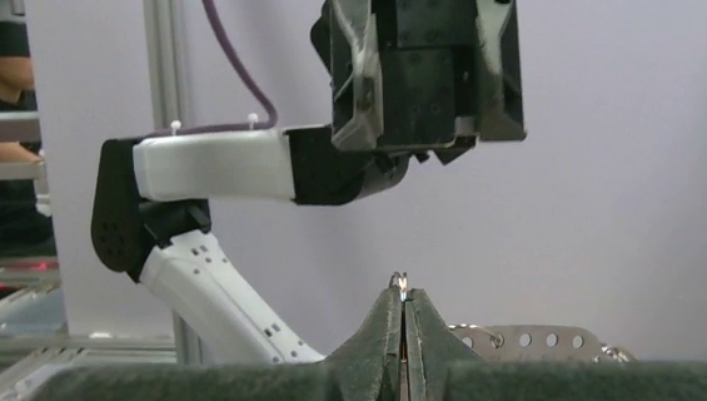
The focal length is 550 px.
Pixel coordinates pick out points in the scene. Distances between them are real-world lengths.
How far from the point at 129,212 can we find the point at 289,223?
0.962 ft

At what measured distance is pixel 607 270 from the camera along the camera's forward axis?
0.70 meters

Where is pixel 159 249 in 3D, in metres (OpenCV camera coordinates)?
(-0.172, 0.044, 0.509)

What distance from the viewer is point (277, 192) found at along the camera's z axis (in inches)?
16.51

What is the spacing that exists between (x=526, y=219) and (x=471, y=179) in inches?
3.61

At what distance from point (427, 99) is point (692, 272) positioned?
0.61m

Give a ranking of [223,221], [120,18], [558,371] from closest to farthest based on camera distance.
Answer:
1. [558,371]
2. [223,221]
3. [120,18]

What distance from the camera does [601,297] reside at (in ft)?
2.34

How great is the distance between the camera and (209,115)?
30.05 inches

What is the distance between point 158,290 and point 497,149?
1.425 feet

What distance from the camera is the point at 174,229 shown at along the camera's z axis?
528 mm

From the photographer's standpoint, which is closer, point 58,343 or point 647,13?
point 647,13

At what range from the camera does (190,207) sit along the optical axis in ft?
1.80

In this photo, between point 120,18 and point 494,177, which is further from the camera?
point 120,18

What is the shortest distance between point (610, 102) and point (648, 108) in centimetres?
5.0

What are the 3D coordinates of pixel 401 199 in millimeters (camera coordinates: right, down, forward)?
(66, -1, 738)

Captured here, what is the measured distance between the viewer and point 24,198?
1.54m

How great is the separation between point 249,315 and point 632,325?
0.52m

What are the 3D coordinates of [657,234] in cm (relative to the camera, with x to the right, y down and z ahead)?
(40.4, 4.6, 68.3)

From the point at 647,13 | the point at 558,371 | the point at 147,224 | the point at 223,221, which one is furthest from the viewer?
the point at 223,221

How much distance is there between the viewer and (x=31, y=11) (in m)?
0.94

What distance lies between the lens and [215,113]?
2.496ft
